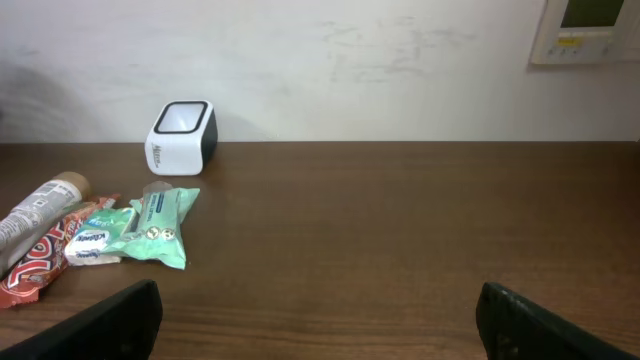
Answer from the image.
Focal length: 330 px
- the red packet horizontal side vs hand: left
- jaw tips to the red packet forward along the approach axis: 17.4 cm
